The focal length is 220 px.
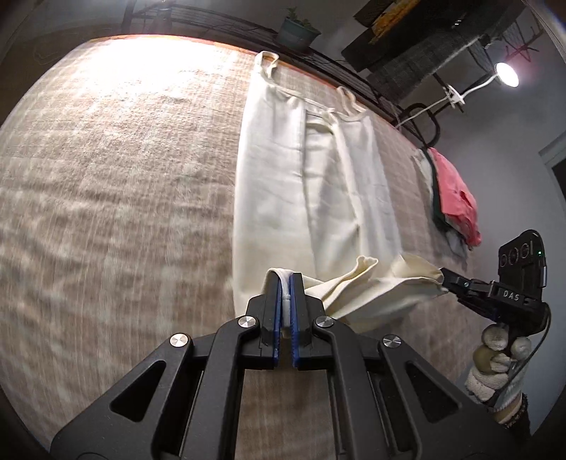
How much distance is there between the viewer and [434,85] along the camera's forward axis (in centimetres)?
104.6

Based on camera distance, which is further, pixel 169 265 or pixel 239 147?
pixel 239 147

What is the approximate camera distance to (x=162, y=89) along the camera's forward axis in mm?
191

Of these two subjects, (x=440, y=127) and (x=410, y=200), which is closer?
(x=410, y=200)

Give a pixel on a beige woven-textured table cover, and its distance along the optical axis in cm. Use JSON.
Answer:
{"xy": [124, 197], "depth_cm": 13.8}

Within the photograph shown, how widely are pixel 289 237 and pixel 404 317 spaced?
19.8cm

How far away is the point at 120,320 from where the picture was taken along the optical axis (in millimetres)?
107

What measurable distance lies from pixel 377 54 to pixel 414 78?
22.5 cm

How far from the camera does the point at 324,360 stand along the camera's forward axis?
6.5 cm

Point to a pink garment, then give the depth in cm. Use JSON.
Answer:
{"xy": [456, 197], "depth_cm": 35.2}

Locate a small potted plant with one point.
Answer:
(296,32)

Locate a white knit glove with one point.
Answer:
(495, 357)

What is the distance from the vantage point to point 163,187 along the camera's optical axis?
0.158m

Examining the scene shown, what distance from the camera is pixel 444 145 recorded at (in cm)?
111.3

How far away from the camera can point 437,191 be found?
0.388 meters

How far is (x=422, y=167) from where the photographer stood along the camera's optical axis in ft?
1.470

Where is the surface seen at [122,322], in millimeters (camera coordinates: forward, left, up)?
(107, 111, -67)

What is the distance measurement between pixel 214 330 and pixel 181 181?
0.121 m

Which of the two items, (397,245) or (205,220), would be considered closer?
(205,220)

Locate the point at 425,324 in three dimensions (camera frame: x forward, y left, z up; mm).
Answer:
(256, -216, -153)

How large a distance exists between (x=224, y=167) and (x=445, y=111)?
1.687 metres
